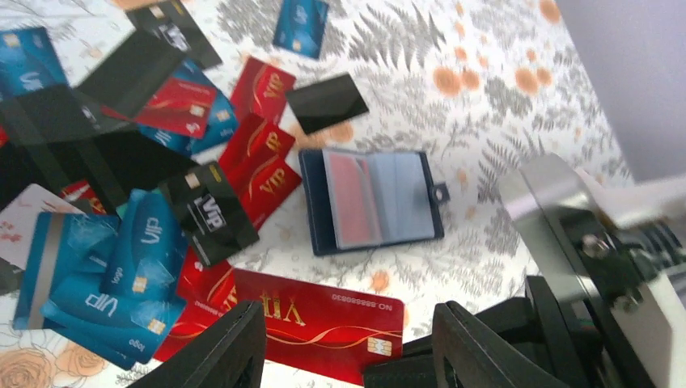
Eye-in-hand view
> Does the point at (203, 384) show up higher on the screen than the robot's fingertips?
No.
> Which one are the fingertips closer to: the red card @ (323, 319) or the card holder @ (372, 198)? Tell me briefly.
My pick is the red card.
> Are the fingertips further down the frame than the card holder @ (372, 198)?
Yes.
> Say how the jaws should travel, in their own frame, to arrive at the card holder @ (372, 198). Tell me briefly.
Go 2.3 cm right, 8.5 cm down and 25.1 cm forward.
